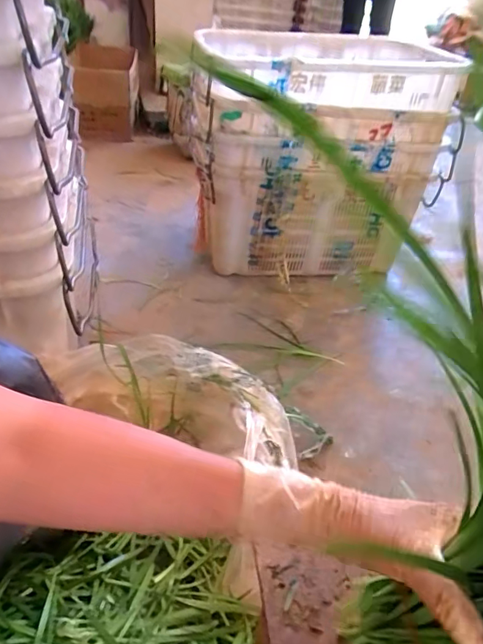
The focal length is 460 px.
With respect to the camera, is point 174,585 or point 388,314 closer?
point 174,585

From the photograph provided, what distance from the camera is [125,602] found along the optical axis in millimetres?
568

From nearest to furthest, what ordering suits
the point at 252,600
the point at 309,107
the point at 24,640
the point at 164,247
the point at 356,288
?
1. the point at 24,640
2. the point at 252,600
3. the point at 309,107
4. the point at 356,288
5. the point at 164,247

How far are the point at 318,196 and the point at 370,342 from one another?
0.459m

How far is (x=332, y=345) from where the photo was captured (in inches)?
49.17

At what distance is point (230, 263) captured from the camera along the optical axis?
1.472 m

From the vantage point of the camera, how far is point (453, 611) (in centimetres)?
25.4

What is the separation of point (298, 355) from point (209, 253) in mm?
514

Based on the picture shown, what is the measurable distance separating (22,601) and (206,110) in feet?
3.668

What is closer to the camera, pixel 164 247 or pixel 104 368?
pixel 104 368

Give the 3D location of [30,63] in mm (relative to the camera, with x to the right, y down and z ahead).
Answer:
(-246, -302, 539)

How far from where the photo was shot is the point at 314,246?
1.471 m

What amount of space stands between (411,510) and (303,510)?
0.243ft

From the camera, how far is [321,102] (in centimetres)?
124.2

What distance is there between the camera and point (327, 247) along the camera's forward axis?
1.483 m

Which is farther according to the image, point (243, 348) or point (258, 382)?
point (243, 348)

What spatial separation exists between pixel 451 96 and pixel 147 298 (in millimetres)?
1045

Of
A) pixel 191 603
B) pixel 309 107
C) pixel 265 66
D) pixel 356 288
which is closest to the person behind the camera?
pixel 191 603

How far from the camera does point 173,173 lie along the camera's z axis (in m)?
2.138

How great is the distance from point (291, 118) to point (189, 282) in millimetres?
550

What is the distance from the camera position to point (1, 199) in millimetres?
629

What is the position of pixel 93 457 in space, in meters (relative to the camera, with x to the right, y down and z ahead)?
(-0.101, 0.093, 0.320)

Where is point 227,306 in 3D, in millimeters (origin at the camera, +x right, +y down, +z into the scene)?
(-39, -47, 1350)
